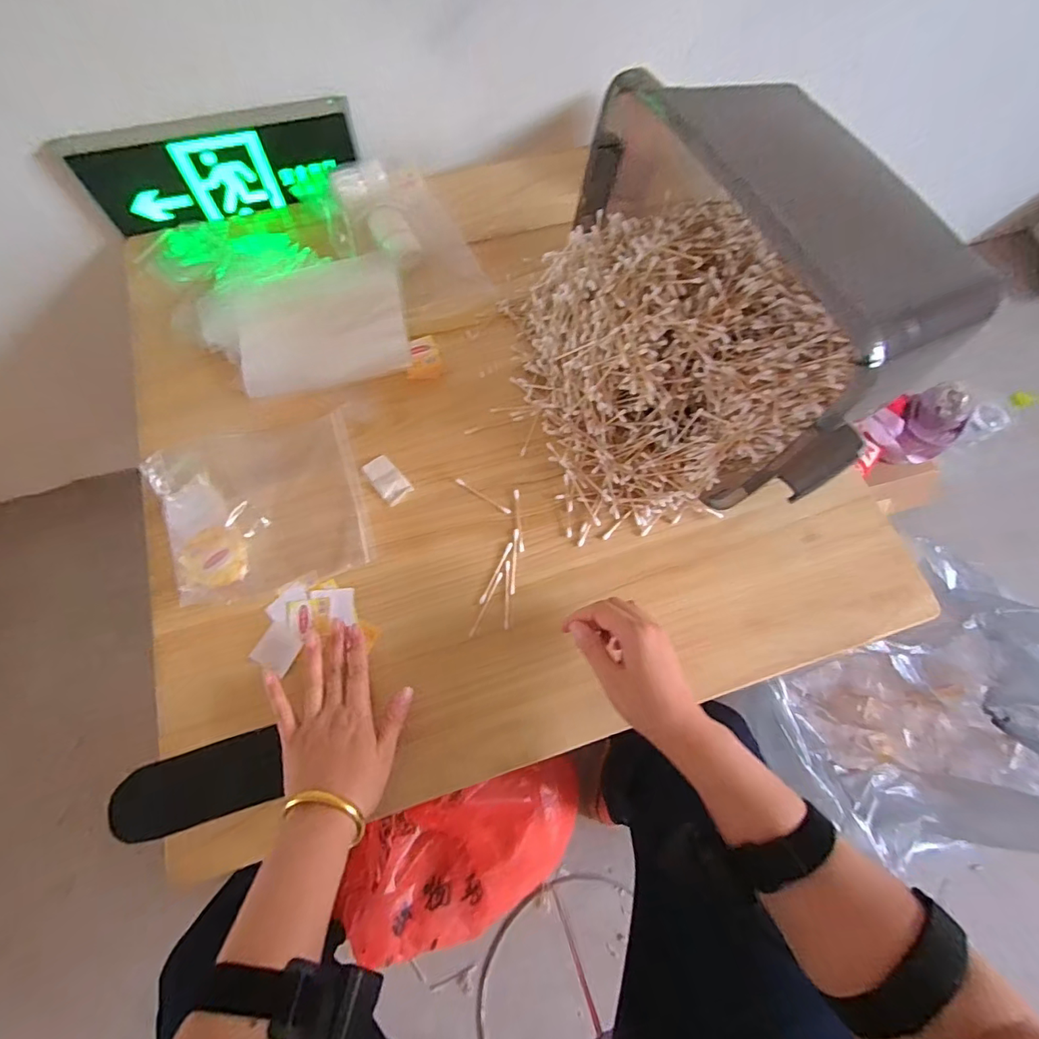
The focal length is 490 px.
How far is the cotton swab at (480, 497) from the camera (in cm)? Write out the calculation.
Opposite edges: (454, 479), (511, 514)
Physical span ≈ 7.4 cm
Span in pixels = sqrt((511 - 454)^2 + (514 - 479)^2) = 67 px
Depth = focal length * physical span / span in pixels = 490 * 7.4 / 67 = 54.1 cm
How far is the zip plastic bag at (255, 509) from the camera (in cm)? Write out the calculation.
Opposite edges: (167, 536), (360, 483)
Physical span ≈ 21.4 cm
Span in pixels = sqrt((360 - 167)^2 + (536 - 483)^2) = 200 px
Depth = focal length * physical span / span in pixels = 490 * 21.4 / 200 = 52.4 cm
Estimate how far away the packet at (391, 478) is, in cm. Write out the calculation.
Opposite edges: (370, 461), (403, 499)
Physical span ≈ 5.7 cm
Span in pixels = sqrt((403 - 370)^2 + (499 - 461)^2) = 50 px
Depth = focal length * physical span / span in pixels = 490 * 5.7 / 50 = 55.9 cm
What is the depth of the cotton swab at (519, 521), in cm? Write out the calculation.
Opposite edges: (516, 489), (521, 553)
Physical span ≈ 7.1 cm
Span in pixels = sqrt((521 - 516)^2 + (553 - 489)^2) = 64 px
Depth = focal length * physical span / span in pixels = 490 * 7.1 / 64 = 54.4 cm
